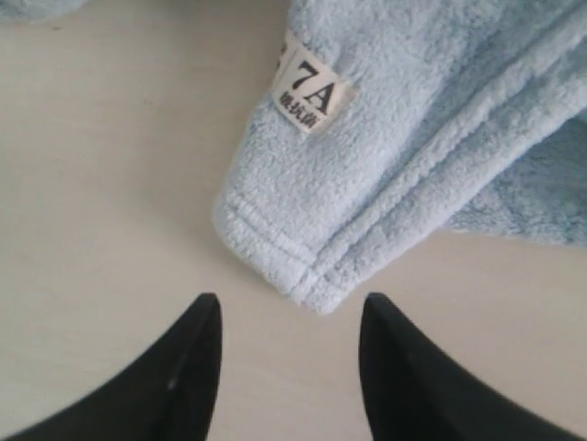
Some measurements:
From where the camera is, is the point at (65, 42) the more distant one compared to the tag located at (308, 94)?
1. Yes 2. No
1. Yes
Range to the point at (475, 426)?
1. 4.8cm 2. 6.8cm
2. 6.8cm
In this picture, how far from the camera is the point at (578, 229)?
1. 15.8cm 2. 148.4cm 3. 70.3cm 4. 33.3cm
1. 15.8cm
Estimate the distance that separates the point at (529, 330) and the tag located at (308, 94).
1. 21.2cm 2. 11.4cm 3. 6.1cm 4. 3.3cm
2. 11.4cm
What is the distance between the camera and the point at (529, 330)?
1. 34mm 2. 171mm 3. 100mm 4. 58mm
2. 171mm
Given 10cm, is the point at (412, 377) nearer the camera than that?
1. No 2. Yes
2. Yes
